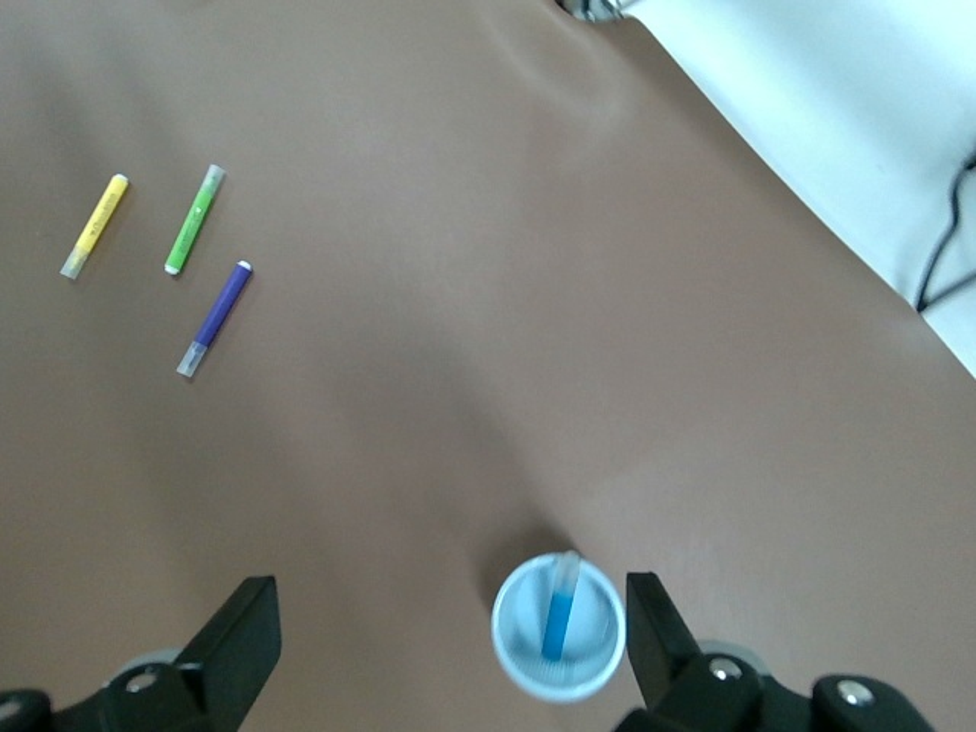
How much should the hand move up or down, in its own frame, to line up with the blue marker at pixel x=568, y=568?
Down by 10.4 centimetres
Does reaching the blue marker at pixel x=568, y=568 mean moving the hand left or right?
Right
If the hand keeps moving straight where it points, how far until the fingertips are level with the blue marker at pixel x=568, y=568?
22.8 centimetres
